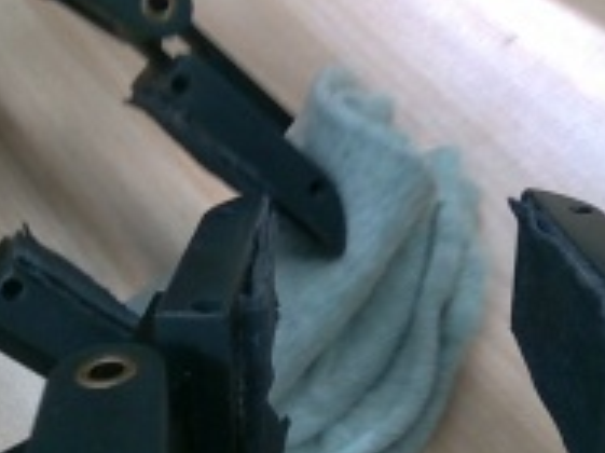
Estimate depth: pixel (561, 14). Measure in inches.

Around 6.2 inches

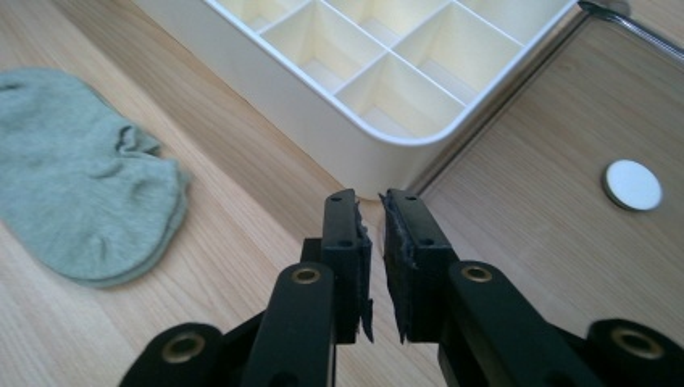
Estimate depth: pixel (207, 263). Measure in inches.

Around 7.4 inches

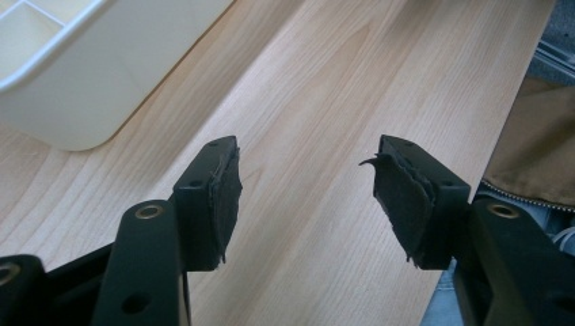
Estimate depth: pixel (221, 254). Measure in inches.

Around 3.3 inches

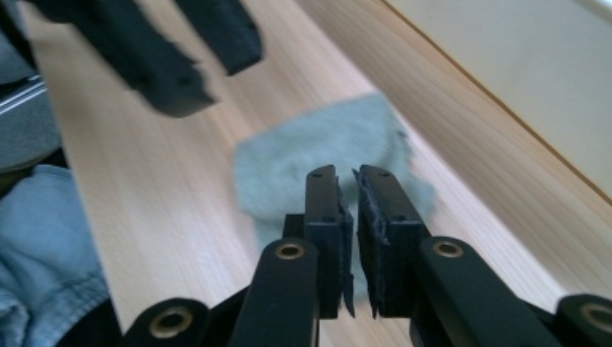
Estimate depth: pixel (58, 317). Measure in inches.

Around 8.7 inches

